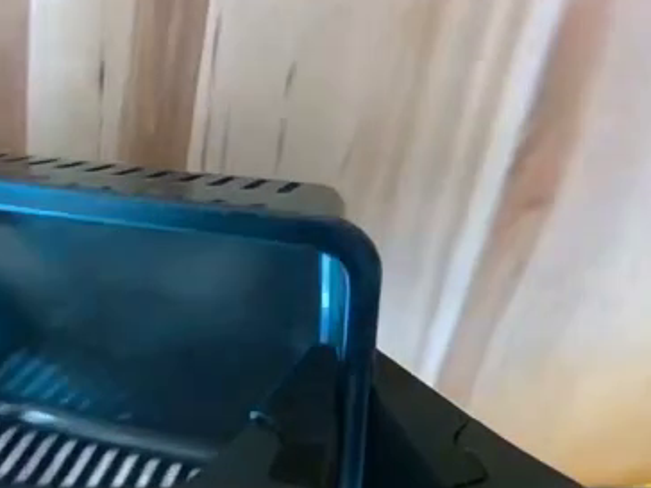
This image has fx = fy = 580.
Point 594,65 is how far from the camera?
Roughly 16.2 cm.
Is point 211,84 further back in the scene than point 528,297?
No.
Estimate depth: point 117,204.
Roughly 8.2 cm.
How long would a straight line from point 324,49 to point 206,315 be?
Roughly 8.0 cm.
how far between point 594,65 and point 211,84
Roughly 10.4 cm.
